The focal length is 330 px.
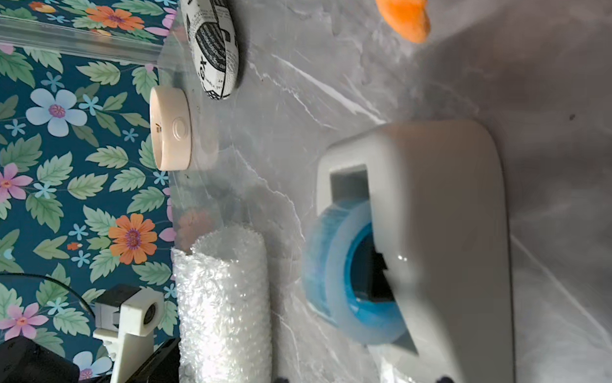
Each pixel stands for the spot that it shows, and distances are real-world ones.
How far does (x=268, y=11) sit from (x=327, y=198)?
0.711ft

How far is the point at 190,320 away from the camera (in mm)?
275

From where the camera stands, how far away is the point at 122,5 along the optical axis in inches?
25.47

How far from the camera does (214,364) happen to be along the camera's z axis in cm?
28.4

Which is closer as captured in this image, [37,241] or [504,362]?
[504,362]

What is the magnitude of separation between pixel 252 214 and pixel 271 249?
0.05 m

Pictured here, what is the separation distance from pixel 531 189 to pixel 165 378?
367 millimetres

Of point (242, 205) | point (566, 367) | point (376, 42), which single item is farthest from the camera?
point (242, 205)

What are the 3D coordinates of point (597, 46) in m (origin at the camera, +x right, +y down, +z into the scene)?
(0.088, -0.041, 0.090)

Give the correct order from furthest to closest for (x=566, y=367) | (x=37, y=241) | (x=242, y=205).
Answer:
(x=37, y=241) → (x=242, y=205) → (x=566, y=367)

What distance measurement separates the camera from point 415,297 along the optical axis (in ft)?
0.33

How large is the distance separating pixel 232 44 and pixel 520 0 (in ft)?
0.86

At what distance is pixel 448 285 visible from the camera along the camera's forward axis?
10.0 cm

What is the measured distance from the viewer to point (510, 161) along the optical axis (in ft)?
0.37

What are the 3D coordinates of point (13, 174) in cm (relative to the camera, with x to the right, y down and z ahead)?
(-56.7, -2.8, 73.1)

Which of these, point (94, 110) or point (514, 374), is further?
point (94, 110)

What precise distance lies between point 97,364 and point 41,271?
220 mm

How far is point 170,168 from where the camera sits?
1.871ft

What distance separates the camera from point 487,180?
0.11 metres

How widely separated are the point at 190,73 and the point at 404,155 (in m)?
0.49

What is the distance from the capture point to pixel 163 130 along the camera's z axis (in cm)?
53.2

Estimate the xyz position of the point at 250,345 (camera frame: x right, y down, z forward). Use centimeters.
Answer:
(-4.6, 12.5, 28.6)

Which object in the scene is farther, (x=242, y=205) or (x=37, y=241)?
(x=37, y=241)
